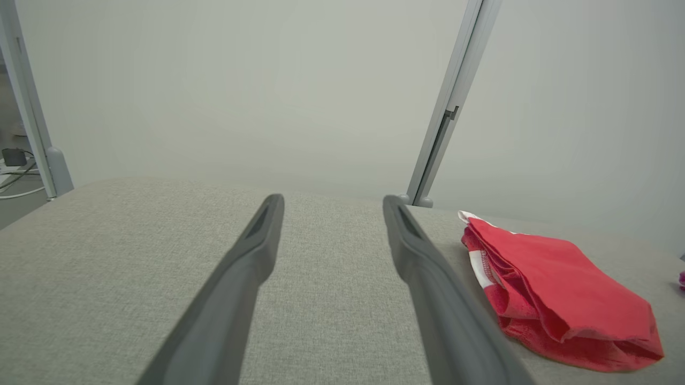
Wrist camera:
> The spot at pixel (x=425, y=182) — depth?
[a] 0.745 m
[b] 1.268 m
[a]
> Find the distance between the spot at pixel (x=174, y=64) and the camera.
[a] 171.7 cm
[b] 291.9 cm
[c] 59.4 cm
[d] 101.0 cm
[c]
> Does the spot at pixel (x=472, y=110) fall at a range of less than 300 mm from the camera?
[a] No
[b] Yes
[a]
